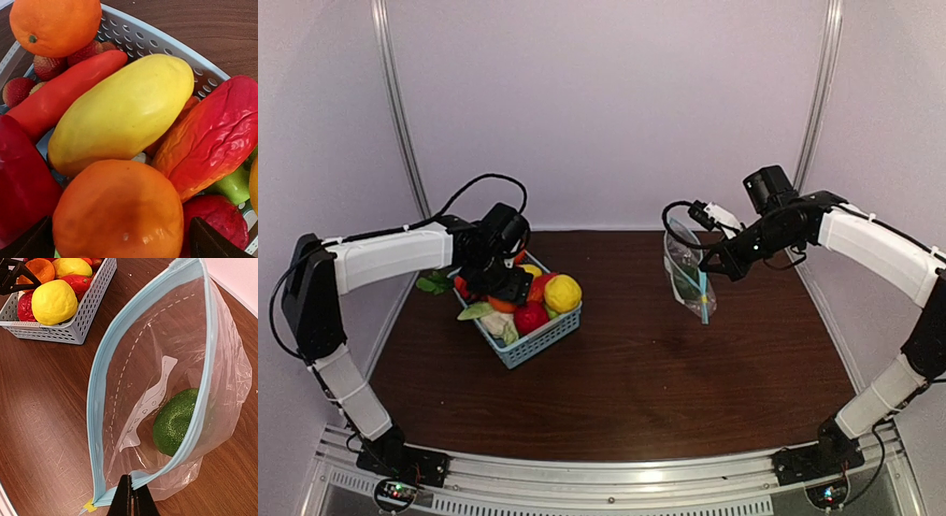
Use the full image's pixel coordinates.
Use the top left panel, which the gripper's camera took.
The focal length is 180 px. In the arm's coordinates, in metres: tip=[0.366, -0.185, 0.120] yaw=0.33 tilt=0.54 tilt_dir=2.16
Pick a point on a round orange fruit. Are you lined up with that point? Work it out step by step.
Round orange fruit: at (117, 212)
Going straight down, the gripper lands at: (122, 228)
Error right in the picture ≈ 0.002 m
Error up in the picture ≈ 0.017 m
Picture right, in the arm's axes = (cos(yaw), sin(yaw)) = (cos(0.33), sin(0.33)) = (0.946, 0.324)
Picture up, in the arm's axes = (-sin(yaw), cos(yaw)) = (-0.324, 0.946)
Move = error right · picture right + error up · picture up = 0.002 · (0.946, 0.324) + 0.017 · (-0.324, 0.946) = (-0.004, 0.017) m
New position = tip + move = (0.366, -0.185) + (-0.004, 0.017) = (0.362, -0.168) m
Length of the move = √((-0.004)² + 0.017²) = 0.017 m
Lined up (within 0.02 m)? 0.017 < 0.02, so yes
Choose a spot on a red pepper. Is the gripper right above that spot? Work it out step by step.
Red pepper: at (0, 177)
Going straight down, the gripper lands at: (122, 228)
Error right in the picture ≈ -0.064 m
Error up in the picture ≈ 0.027 m
Picture right, in the arm's axes = (cos(yaw), sin(yaw)) = (cos(0.33), sin(0.33)) = (0.946, 0.324)
Picture up, in the arm's axes = (-sin(yaw), cos(yaw)) = (-0.324, 0.946)
Move = error right · picture right + error up · picture up = -0.064 · (0.946, 0.324) + 0.027 · (-0.324, 0.946) = (-0.069, 0.005) m
New position = tip + move = (0.366, -0.185) + (-0.069, 0.005) = (0.297, -0.180) m
Length of the move = √((-0.069)² + 0.005²) = 0.069 m
Lined up (within 0.02 m)? 0.069 ≥ 0.02, so no
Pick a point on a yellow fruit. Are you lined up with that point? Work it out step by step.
Yellow fruit: at (121, 110)
Going straight down, the gripper lands at: (122, 228)
Error right in the picture ≈ 0.000 m
Error up in the picture ≈ 0.065 m
Picture right, in the arm's axes = (cos(yaw), sin(yaw)) = (cos(0.33), sin(0.33)) = (0.946, 0.324)
Picture up, in the arm's axes = (-sin(yaw), cos(yaw)) = (-0.324, 0.946)
Move = error right · picture right + error up · picture up = 0.000 · (0.946, 0.324) + 0.065 · (-0.324, 0.946) = (-0.021, 0.061) m
New position = tip + move = (0.366, -0.185) + (-0.021, 0.061) = (0.345, -0.124) m
Length of the move = √((-0.021)² + 0.061²) = 0.065 m
Lined up (within 0.02 m)? 0.065 ≥ 0.02, so no
